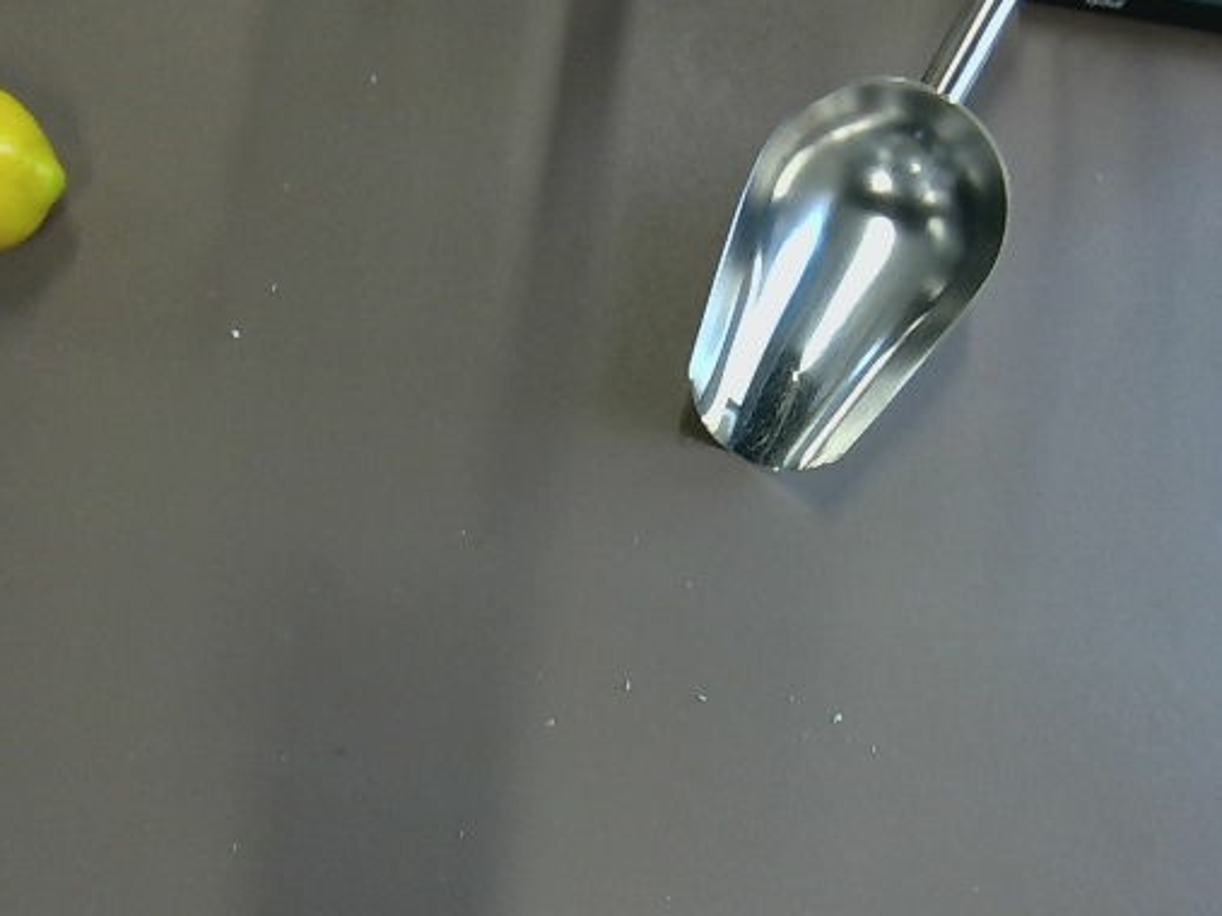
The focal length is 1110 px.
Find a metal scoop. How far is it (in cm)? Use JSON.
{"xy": [868, 227], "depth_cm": 42.5}
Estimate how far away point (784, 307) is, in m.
0.421
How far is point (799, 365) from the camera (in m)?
0.421
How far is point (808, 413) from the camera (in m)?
0.421
